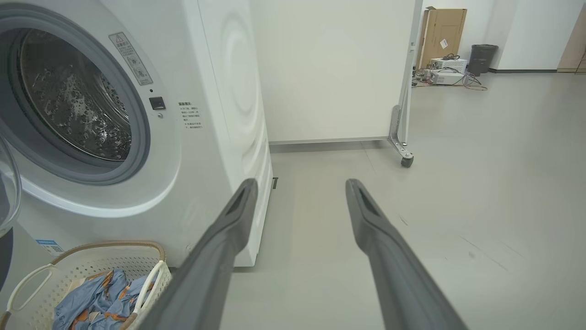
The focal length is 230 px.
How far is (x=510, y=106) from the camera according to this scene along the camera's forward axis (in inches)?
60.17

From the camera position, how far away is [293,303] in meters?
0.530

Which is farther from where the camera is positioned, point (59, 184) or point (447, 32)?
point (447, 32)

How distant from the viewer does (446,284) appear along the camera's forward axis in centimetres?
53.6

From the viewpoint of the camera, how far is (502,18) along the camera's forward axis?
2137mm

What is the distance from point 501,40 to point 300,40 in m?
2.654

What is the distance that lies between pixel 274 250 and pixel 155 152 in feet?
1.341

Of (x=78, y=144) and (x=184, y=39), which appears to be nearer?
(x=184, y=39)

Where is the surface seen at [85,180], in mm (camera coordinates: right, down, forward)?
(-436, 0, 458)

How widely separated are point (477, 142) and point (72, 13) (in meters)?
1.496

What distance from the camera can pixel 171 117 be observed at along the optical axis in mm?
387

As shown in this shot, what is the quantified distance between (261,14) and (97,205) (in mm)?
798

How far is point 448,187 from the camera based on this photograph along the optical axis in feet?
2.768

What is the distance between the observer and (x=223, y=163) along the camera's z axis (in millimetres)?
417

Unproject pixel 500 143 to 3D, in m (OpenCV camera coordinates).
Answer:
(1.046, -0.188, 1.095)

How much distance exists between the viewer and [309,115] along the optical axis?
1.010 metres

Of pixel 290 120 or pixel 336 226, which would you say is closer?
pixel 336 226

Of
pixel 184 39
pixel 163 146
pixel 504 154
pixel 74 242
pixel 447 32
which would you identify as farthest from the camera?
pixel 447 32

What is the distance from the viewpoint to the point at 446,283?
0.538 metres

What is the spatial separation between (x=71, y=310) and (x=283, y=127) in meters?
0.897

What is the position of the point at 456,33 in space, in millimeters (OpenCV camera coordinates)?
(1828, -1647, 2418)

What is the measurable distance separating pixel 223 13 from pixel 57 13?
0.834ft

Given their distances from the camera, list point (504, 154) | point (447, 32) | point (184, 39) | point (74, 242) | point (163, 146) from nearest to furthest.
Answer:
point (184, 39) < point (163, 146) < point (74, 242) < point (504, 154) < point (447, 32)
